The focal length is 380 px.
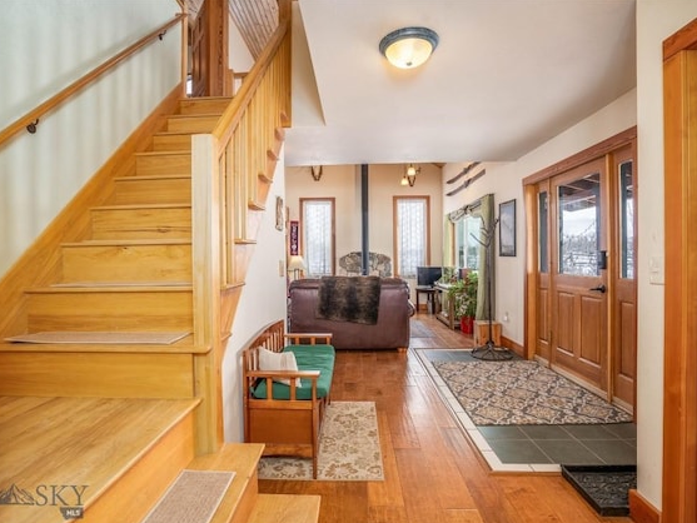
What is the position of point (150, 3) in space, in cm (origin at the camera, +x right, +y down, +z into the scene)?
(-153, -199, 292)

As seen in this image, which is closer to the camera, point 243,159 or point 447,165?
point 243,159

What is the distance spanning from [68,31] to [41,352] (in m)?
1.78

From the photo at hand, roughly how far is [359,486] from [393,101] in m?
2.59

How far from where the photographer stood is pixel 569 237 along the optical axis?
3.81 meters

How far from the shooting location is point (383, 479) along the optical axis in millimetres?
2123

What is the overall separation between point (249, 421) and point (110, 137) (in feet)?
6.38

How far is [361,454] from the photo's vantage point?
2379 mm

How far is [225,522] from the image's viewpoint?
104 cm

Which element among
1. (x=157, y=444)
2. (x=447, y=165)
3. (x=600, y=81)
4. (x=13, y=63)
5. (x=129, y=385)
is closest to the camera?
(x=157, y=444)

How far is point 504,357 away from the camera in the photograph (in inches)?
178

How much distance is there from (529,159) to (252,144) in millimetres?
3527

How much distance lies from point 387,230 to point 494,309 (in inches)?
167

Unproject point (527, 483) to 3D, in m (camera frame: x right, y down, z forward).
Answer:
(0.97, 1.21, 2.11)

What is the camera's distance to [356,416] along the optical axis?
294 cm

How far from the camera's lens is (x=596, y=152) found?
326 centimetres

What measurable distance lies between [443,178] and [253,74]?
7.54 m

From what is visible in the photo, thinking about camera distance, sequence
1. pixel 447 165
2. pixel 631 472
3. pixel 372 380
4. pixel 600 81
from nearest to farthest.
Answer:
pixel 631 472 → pixel 600 81 → pixel 372 380 → pixel 447 165

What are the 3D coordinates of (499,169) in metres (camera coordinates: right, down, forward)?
(2.09, -1.27, 5.37)

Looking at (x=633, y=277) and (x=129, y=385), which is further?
(x=633, y=277)

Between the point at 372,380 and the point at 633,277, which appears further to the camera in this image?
the point at 372,380

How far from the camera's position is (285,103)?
126 inches

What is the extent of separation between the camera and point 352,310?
4865 mm
